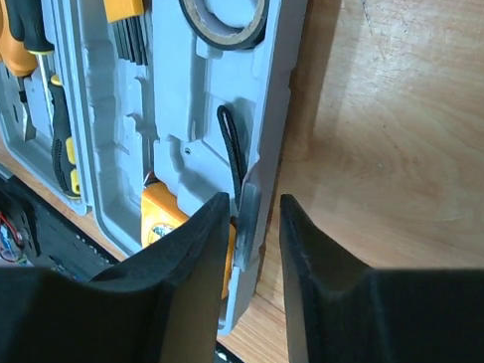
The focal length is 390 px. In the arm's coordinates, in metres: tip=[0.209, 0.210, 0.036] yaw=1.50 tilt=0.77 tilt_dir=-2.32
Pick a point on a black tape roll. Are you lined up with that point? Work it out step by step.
Black tape roll: at (221, 36)
Spot straight below the gripper: (260, 199)
Gap right in the image ~ -0.018 m
Gap up in the image ~ 0.061 m
Image right, in the arm's axes = (cos(yaw), sin(yaw)) = (cos(1.50), sin(1.50)) = (0.071, 0.997)
Image up, in the arm's axes = (-sin(yaw), cos(yaw)) = (-0.997, 0.071)
Move = gap right * image right + gap up * image up = -0.018 * (0.071, 0.997) + 0.061 * (-0.997, 0.071) = (-0.062, -0.014) m
Target = tip + move = (0.209, 0.210) + (-0.062, -0.014) = (0.147, 0.196) m
Distance to move = sqrt((-0.062)**2 + (-0.014)**2) = 0.064 m
Lined up (within 0.02 m)? 0.064 >= 0.02, so no
